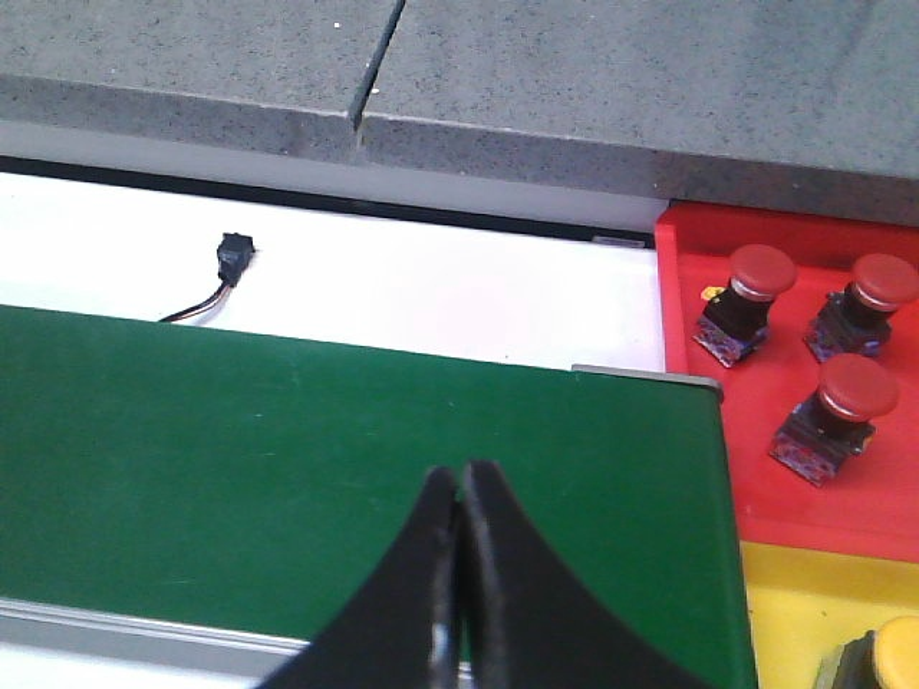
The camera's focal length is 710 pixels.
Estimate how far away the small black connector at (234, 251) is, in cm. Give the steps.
True size ≈ 3.4 cm
Opposite edges: (221, 278), (242, 236)
Size in pixels = sqrt((242 - 221)^2 + (278 - 236)^2) = 47 px
Depth = focal length * true size / size in pixels = 710 * 3.4 / 47 = 51.4 cm
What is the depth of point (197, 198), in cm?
54.4
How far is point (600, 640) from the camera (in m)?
0.066
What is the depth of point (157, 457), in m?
0.329
